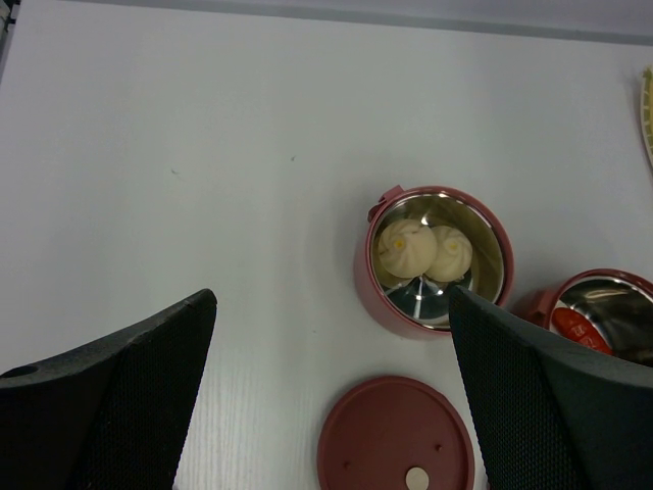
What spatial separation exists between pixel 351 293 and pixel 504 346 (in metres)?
0.318

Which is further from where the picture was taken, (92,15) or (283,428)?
(92,15)

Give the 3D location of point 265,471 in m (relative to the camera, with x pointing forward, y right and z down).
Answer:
(0.359, -0.060, 0.204)

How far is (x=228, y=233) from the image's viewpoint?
42.0 centimetres

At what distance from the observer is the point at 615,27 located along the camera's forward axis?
1.886 ft

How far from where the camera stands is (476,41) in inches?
21.23

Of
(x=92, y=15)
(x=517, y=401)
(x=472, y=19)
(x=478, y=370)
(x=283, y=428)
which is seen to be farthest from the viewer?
(x=472, y=19)

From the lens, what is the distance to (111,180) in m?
0.423

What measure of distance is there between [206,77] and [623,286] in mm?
494

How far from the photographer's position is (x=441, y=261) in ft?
1.294

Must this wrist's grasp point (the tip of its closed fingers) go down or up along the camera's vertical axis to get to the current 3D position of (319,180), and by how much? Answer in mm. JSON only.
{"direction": "up", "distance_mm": 93}

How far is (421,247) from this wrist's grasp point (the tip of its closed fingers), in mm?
244

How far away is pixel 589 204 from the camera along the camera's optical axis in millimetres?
481

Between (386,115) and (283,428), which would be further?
(386,115)

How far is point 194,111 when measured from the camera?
458 millimetres

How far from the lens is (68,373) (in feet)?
0.240

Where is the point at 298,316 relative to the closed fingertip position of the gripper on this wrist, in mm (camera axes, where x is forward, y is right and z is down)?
(254, -32, 53)

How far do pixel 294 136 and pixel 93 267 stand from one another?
0.833ft

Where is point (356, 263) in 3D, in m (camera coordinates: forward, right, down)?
(0.411, 0.025, 0.018)

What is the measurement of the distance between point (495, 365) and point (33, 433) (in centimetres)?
9.9

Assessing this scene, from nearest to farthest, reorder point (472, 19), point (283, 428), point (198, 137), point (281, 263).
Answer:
point (283, 428)
point (281, 263)
point (198, 137)
point (472, 19)

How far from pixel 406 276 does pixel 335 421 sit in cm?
15.1

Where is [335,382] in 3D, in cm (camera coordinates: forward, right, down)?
(38.8, 0.3, 13.2)

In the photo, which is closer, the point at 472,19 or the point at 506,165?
the point at 506,165

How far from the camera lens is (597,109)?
52.7 cm

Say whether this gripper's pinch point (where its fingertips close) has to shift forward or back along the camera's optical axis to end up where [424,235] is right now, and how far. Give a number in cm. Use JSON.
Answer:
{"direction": "forward", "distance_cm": 23.1}

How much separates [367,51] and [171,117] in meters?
0.259
